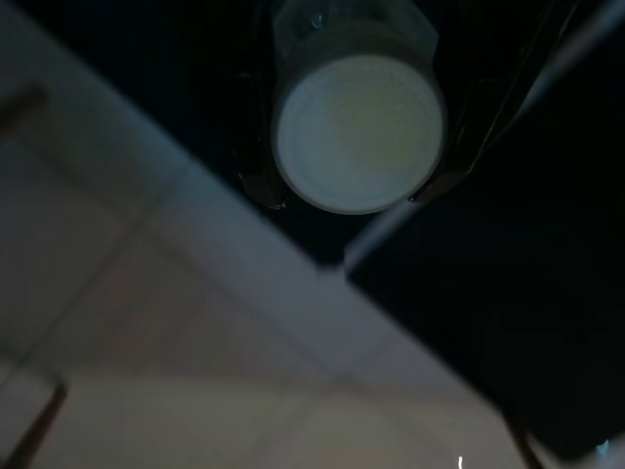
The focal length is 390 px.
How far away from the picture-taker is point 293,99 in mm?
69

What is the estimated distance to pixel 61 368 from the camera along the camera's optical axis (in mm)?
949

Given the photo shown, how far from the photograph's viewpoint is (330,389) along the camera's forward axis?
99.3 cm

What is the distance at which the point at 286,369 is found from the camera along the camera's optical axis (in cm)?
96.5

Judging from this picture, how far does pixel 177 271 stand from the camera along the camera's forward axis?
86.0 centimetres

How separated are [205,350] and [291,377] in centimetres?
22.4

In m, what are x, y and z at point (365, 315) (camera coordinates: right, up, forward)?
(0.123, -0.171, 0.903)

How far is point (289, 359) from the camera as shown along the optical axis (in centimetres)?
95.1

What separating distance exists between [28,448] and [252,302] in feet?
1.761

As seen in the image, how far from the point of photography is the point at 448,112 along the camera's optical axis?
7.8cm

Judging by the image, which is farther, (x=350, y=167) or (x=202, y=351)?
(x=202, y=351)

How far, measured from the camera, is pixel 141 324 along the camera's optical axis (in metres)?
0.904

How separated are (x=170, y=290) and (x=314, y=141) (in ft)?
2.866

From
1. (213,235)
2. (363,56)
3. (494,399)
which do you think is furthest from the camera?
(494,399)

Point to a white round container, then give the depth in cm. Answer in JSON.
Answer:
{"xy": [356, 128], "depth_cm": 7.4}

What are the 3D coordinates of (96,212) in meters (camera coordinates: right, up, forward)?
(-0.467, 0.063, 0.828)

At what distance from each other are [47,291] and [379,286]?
29.62 inches

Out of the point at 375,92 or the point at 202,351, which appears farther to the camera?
the point at 202,351
